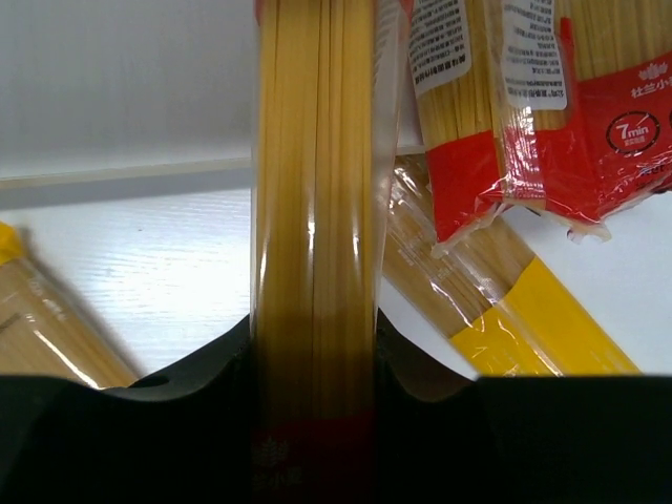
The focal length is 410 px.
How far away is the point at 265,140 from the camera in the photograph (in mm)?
98

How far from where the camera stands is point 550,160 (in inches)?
7.33

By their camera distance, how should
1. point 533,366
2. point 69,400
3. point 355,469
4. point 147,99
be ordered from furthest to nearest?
point 533,366, point 147,99, point 355,469, point 69,400

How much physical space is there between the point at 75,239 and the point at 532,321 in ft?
0.979

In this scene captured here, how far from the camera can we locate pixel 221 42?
21.6cm

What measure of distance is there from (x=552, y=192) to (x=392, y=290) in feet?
0.412

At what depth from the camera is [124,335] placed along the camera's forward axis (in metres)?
0.263

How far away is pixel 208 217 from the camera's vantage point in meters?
0.274

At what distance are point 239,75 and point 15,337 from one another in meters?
0.197

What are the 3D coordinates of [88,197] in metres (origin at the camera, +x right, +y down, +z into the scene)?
(-0.162, -0.038, 0.267)

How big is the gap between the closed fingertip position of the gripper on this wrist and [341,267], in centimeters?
5.5

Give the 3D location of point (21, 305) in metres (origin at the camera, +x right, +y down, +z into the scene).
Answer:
(-0.183, 0.029, 0.238)

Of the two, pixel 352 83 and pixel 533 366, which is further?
pixel 533 366

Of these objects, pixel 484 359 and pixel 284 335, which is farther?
pixel 484 359

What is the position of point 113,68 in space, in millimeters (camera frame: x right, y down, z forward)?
(-114, -96, 209)

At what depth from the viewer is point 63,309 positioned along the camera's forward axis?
24.5 cm

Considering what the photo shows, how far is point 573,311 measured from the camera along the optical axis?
0.884ft

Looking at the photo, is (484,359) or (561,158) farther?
(484,359)

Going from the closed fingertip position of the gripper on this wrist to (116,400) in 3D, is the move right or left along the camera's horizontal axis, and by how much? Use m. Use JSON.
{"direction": "left", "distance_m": 0.017}

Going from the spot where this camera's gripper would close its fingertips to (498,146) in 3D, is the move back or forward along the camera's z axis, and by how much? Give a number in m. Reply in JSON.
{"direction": "forward", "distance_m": 0.033}

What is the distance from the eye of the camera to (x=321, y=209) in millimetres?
96

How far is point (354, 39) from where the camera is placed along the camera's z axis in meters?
0.100

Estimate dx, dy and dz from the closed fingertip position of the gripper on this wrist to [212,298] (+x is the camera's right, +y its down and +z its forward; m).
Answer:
(-0.075, 0.011, 0.121)

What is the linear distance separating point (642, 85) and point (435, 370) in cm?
19.9

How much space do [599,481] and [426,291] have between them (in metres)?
0.241

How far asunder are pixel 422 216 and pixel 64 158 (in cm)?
19.9

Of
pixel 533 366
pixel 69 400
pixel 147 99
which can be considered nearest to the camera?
pixel 69 400
